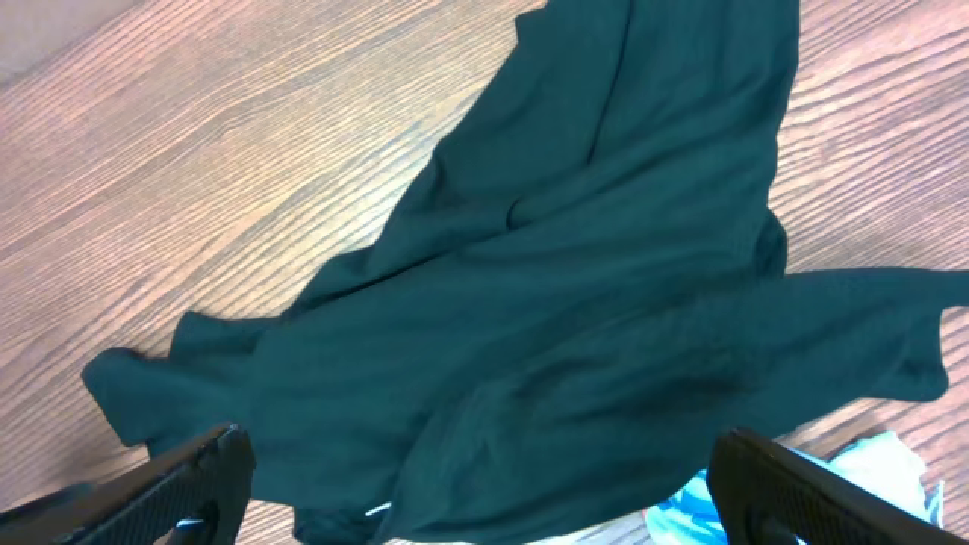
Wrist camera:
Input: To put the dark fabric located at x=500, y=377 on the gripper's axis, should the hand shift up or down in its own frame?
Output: Down.
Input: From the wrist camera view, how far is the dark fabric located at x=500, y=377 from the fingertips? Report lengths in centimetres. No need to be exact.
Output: About 25 centimetres.
